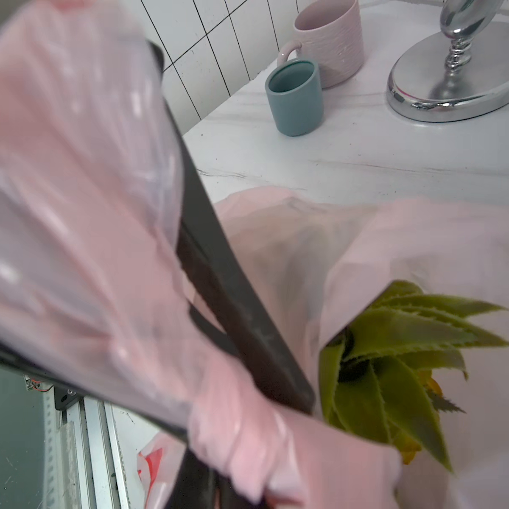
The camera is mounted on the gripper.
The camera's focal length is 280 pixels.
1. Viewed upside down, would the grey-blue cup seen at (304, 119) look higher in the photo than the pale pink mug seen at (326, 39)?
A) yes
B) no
A
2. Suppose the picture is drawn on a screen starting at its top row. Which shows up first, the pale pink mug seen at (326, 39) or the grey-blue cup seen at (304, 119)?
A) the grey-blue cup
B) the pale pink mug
B
